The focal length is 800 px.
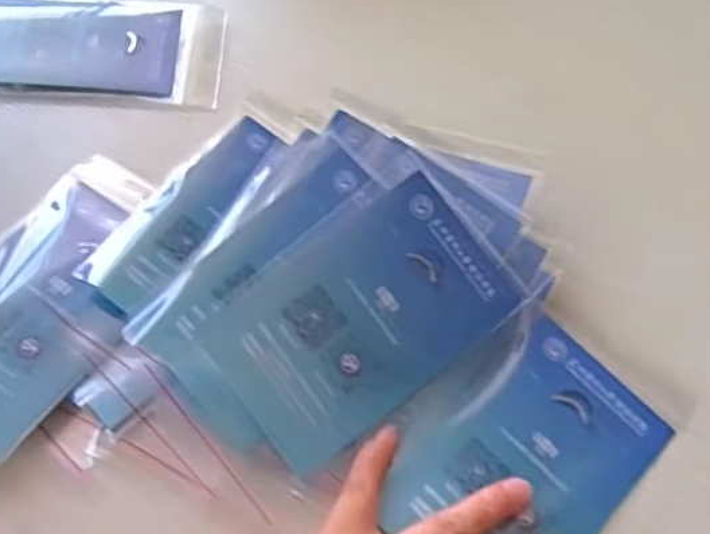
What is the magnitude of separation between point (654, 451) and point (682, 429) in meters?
0.02

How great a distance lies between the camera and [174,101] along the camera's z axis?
49.7 centimetres

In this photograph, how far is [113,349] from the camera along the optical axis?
0.37m

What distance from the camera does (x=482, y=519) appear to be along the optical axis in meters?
0.33

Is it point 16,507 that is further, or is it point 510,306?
point 510,306

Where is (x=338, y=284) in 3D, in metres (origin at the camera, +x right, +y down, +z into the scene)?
(-0.008, 0.008, 0.368)

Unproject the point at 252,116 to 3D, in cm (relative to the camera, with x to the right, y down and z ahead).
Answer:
(-5.9, -8.5, 45.1)

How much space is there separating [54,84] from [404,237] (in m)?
0.27

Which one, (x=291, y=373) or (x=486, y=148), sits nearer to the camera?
(x=291, y=373)

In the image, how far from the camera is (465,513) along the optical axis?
33.3 centimetres

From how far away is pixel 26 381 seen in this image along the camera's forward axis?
14.17 inches

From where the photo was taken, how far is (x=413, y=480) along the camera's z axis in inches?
13.73

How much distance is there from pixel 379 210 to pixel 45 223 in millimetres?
175

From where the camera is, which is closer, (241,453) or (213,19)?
(241,453)

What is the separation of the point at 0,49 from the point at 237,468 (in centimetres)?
32.7

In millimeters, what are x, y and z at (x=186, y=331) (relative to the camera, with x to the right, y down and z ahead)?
(-77, 29, 359)

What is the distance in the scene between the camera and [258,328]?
0.36m

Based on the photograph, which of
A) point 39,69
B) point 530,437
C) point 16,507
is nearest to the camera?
point 16,507

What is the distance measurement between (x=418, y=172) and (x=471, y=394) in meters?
0.11

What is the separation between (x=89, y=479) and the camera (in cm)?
34.6

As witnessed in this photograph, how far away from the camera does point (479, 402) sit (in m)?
0.37

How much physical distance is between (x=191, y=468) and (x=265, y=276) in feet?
0.30

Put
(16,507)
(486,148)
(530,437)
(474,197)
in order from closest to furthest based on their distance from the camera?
1. (16,507)
2. (530,437)
3. (474,197)
4. (486,148)
